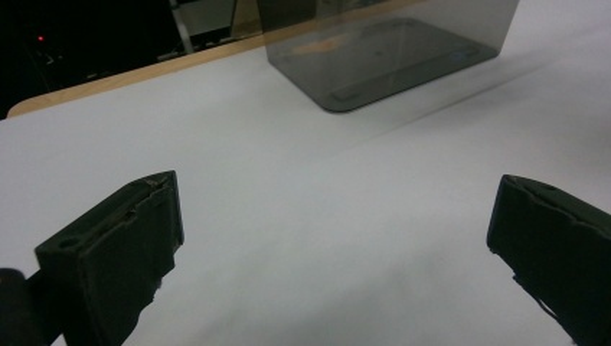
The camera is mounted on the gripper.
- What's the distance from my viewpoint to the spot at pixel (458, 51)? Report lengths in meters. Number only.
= 0.299
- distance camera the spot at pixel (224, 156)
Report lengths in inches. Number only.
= 9.8
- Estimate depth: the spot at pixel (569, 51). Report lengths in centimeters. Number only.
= 33.4
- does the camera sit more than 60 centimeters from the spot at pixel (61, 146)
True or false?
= false
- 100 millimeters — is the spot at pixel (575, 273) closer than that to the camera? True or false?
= true
